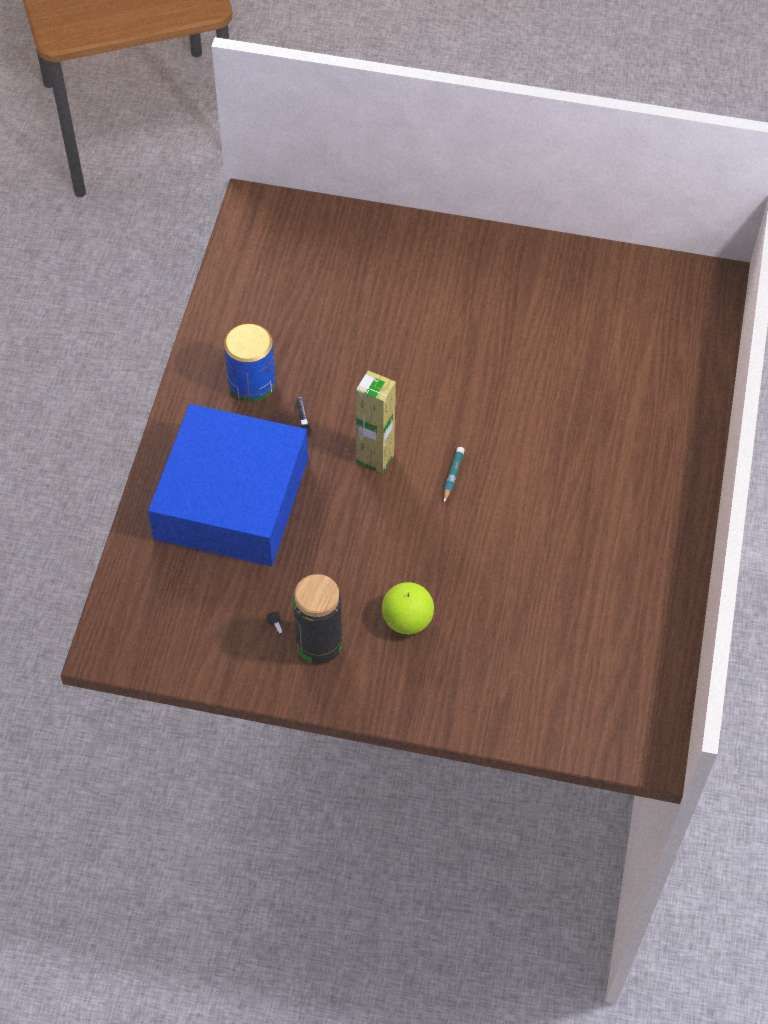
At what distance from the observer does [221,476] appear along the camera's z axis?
259.4 cm

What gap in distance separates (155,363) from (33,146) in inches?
29.26

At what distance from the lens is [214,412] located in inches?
104.53

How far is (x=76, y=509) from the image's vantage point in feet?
12.279

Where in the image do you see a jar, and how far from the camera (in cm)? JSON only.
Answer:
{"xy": [318, 619], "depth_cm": 240.6}

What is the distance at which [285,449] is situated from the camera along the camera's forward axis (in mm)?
2620

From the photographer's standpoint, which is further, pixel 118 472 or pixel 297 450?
pixel 118 472

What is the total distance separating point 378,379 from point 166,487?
35.0 centimetres

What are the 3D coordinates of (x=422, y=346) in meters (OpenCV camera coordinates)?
(0.062, -0.266, 2.827)

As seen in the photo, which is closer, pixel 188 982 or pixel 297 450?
pixel 297 450

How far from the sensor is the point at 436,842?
335.1cm

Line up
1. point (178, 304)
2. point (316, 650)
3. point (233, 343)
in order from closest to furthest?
point (316, 650) < point (233, 343) < point (178, 304)

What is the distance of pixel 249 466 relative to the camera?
102.51 inches

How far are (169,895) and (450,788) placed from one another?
1.879ft

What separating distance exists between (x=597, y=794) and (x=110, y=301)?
62.92 inches

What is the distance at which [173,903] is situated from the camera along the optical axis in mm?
3283

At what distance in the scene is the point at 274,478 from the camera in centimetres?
259.3

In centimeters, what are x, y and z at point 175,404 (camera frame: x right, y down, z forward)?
(-32.7, -16.9, 276.2)
